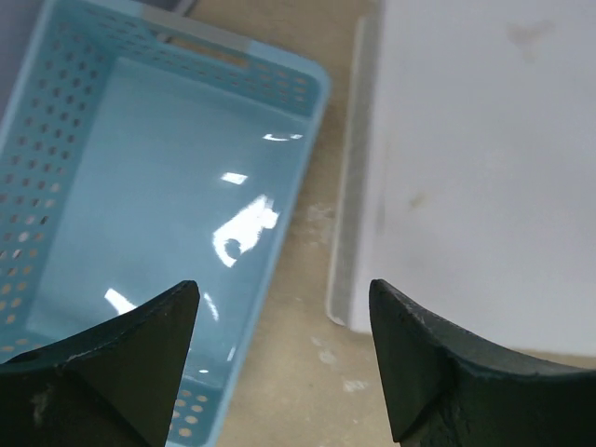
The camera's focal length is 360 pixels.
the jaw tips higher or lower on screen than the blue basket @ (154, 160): Lower
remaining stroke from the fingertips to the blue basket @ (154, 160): 19 centimetres
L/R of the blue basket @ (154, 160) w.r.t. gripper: Left
